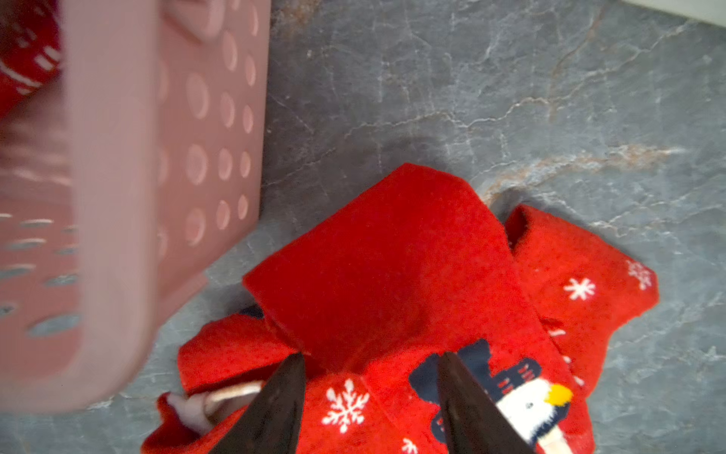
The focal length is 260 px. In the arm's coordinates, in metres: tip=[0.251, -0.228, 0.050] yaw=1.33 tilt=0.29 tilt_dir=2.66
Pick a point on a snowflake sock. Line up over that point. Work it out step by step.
Snowflake sock: pixel (588, 287)
Spot straight below the gripper: (361, 313)
Gap right in the picture ≈ 0.101 m
Gap up in the picture ≈ 0.019 m
Picture right, in the arm's axes = (cos(yaw), sin(yaw)) = (cos(1.33), sin(1.33)) = (0.238, 0.971)
Picture up, in the arm's axes = (-sin(yaw), cos(yaw)) = (-0.971, 0.238)
Move = gap right · picture right + gap up · picture up = 0.101 · (0.238, 0.971) + 0.019 · (-0.971, 0.238) = (0.006, 0.103) m
Target = tip + move = (0.251, -0.228) + (0.006, 0.103) = (0.257, -0.125) m
Length of the move = √(0.006² + 0.103²) = 0.103 m
Lined up to begin with (within 0.02 m)? 0.103 ≥ 0.02, so no
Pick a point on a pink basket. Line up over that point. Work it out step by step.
Pink basket: pixel (132, 145)
Spot straight below the gripper: (361, 313)
Gap right in the picture ≈ -0.034 m
Gap up in the picture ≈ 0.070 m
Picture right, in the arm's axes = (cos(yaw), sin(yaw)) = (cos(1.33), sin(1.33)) = (0.238, 0.971)
Picture up, in the arm's axes = (-sin(yaw), cos(yaw)) = (-0.971, 0.238)
Move = gap right · picture right + gap up · picture up = -0.034 · (0.238, 0.971) + 0.070 · (-0.971, 0.238) = (-0.076, -0.016) m
Target = tip + move = (0.251, -0.228) + (-0.076, -0.016) = (0.175, -0.244) m
Length of the move = √((-0.076)² + (-0.016)²) = 0.078 m
Lined up to begin with (within 0.02 m)? 0.078 ≥ 0.02, so no
